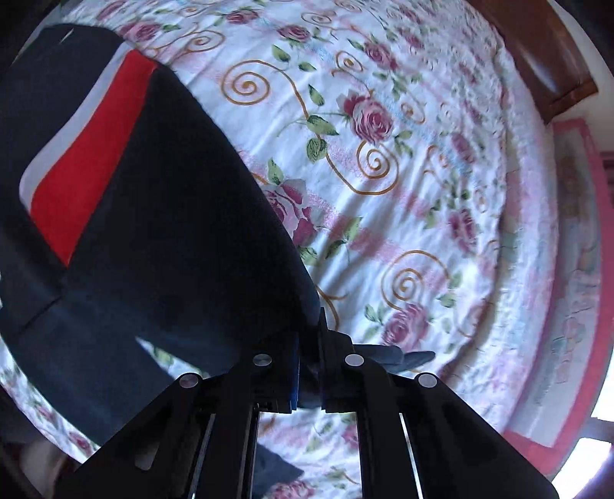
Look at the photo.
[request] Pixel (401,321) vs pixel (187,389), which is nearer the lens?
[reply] That would be pixel (187,389).
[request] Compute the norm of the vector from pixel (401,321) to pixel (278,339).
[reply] ~6.8 inches
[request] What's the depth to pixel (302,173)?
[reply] It's roughly 7.4 inches from the lens.
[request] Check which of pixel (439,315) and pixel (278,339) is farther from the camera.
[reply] Pixel (439,315) is more distant.
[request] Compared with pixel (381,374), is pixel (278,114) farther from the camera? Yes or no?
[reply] yes
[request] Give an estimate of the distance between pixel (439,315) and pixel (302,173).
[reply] About 8.5 inches, straight-line.
